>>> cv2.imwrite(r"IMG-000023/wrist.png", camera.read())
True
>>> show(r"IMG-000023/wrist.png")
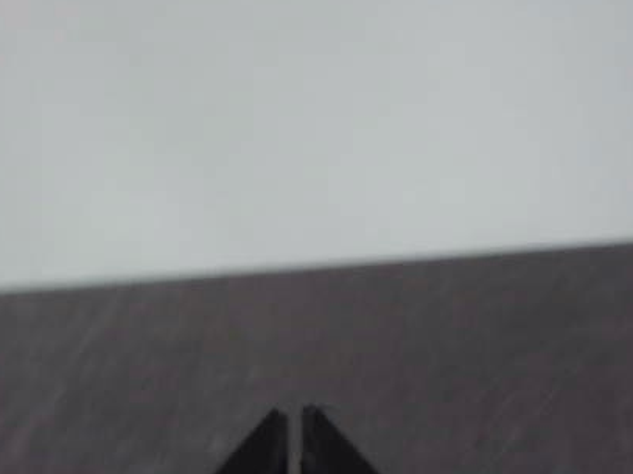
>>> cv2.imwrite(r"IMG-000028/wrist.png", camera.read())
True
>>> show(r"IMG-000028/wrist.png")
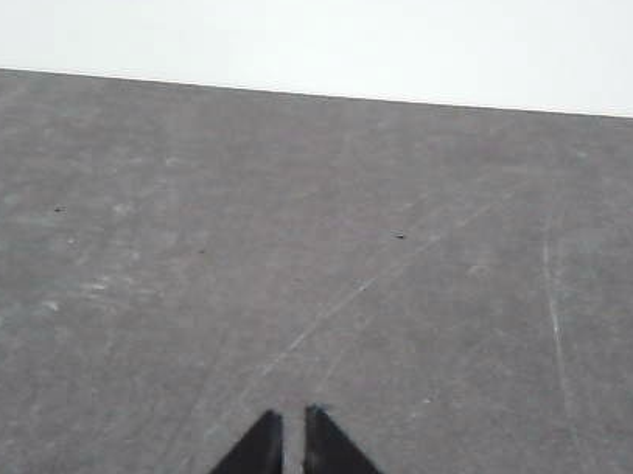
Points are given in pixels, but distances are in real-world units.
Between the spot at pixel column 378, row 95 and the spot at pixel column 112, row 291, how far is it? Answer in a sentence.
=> The spot at pixel column 112, row 291 and the spot at pixel column 378, row 95 sit about 41.6 cm from each other.
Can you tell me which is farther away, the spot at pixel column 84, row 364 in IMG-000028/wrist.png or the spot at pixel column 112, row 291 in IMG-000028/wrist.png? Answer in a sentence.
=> In terms of distance to the camera, between the spot at pixel column 84, row 364 in IMG-000028/wrist.png and the spot at pixel column 112, row 291 in IMG-000028/wrist.png the larger belongs to the spot at pixel column 112, row 291 in IMG-000028/wrist.png.
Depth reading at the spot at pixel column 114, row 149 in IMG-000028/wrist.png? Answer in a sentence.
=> The z-distance from the camera to the spot at pixel column 114, row 149 in IMG-000028/wrist.png is 55.4 cm.
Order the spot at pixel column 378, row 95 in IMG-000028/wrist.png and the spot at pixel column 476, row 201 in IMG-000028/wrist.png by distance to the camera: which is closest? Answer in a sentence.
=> Between the spot at pixel column 378, row 95 in IMG-000028/wrist.png and the spot at pixel column 476, row 201 in IMG-000028/wrist.png, the lens is nearest to the spot at pixel column 476, row 201 in IMG-000028/wrist.png.
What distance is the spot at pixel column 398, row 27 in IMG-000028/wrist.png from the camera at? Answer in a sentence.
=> The distance from the camera to the spot at pixel column 398, row 27 in IMG-000028/wrist.png is 68.6 cm.
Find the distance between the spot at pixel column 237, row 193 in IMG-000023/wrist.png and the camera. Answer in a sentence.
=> Measured from the camera, the spot at pixel column 237, row 193 in IMG-000023/wrist.png is 72.5 cm away.
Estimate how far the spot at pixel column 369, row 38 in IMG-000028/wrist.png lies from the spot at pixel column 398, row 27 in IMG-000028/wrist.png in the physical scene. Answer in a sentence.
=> The distance from the spot at pixel column 398, row 27 in IMG-000028/wrist.png to the spot at pixel column 369, row 38 in IMG-000028/wrist.png is 2.9 cm.
